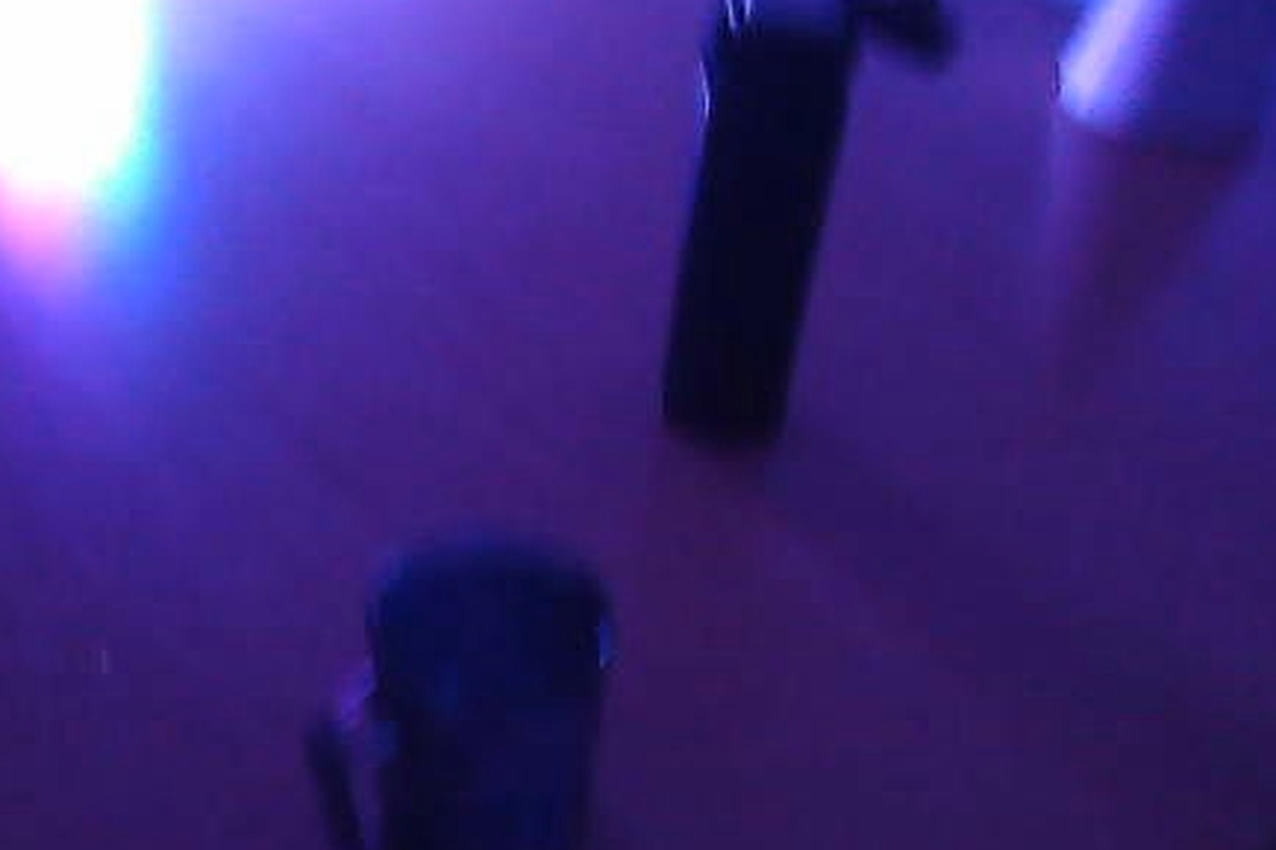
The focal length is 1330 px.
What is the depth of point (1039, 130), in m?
1.01
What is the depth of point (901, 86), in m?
1.06
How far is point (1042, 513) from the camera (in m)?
0.65
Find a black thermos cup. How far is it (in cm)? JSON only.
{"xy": [780, 63], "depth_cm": 55.7}
